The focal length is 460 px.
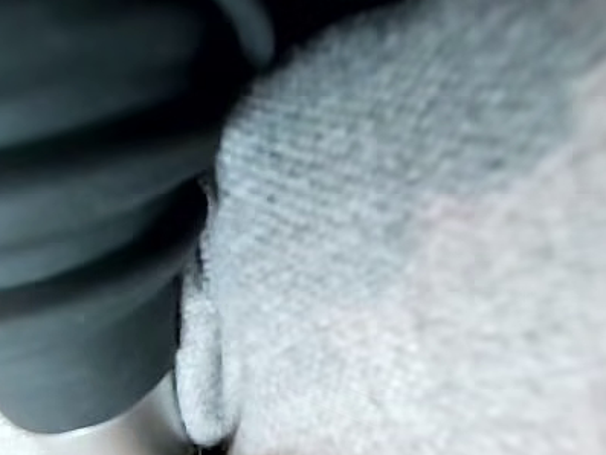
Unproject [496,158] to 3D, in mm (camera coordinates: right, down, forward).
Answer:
(17, -6, 44)

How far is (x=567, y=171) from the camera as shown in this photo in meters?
0.041

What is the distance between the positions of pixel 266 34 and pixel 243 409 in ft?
0.158

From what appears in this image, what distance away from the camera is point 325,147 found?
50 mm

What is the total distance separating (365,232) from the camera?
4.9 cm

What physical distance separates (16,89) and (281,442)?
0.051m

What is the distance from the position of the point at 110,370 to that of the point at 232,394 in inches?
0.75

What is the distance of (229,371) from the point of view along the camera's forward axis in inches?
2.50

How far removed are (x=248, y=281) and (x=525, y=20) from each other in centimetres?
3.7

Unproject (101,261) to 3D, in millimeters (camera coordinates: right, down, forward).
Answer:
(-20, 3, 45)

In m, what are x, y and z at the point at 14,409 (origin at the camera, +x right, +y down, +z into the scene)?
(-0.037, 0.023, 0.055)

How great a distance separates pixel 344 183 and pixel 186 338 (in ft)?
0.099

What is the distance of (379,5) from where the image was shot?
49mm

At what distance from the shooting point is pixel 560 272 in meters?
0.041

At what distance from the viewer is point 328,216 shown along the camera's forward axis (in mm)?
50

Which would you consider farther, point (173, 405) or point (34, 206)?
point (173, 405)

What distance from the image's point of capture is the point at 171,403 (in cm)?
6.5

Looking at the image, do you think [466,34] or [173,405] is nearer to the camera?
[466,34]

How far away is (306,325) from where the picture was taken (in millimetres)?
54
